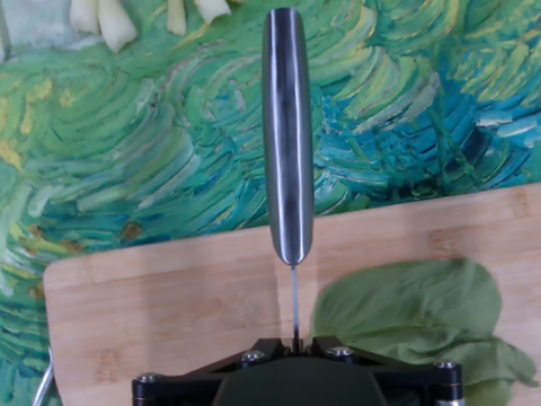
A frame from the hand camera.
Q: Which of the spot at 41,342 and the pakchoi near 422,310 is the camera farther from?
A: the spot at 41,342
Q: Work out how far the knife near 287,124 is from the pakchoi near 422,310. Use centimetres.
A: 12.2cm
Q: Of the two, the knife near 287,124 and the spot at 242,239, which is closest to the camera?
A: the knife near 287,124
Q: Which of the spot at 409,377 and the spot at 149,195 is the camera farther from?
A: the spot at 149,195
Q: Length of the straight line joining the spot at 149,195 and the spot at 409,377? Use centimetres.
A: 19.2cm
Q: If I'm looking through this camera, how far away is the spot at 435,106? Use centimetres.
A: 23.9cm
